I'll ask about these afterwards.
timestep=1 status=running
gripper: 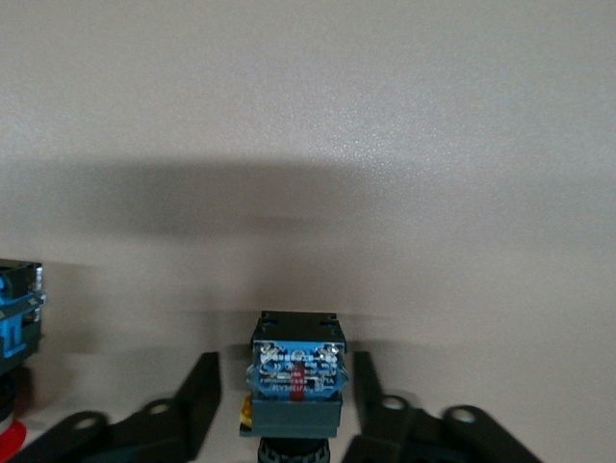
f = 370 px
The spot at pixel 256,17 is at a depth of 13.8 cm.
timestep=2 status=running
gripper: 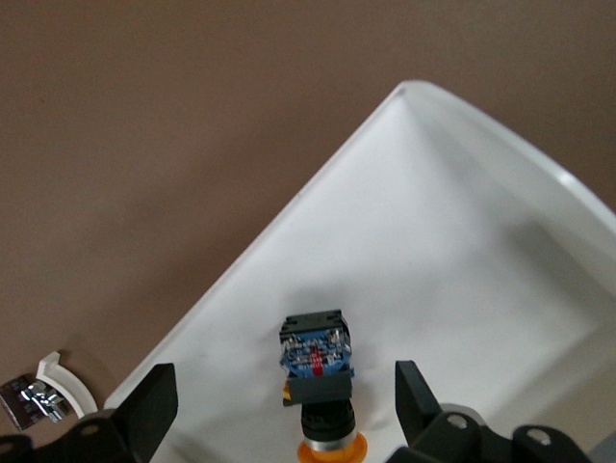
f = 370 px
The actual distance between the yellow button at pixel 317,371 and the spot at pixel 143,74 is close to 35.7 cm.
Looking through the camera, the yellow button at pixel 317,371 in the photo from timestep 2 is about 22.4 cm away.
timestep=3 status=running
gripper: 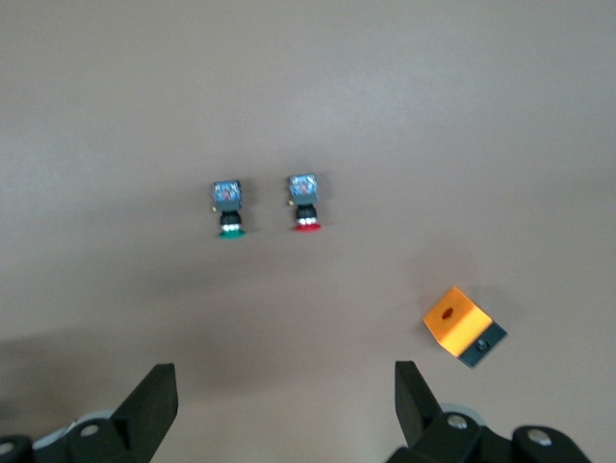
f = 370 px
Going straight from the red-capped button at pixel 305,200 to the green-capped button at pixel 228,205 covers 10.4 cm.
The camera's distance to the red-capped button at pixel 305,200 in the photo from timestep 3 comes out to 50.1 cm.
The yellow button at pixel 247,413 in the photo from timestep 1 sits 14.0 cm from the camera.
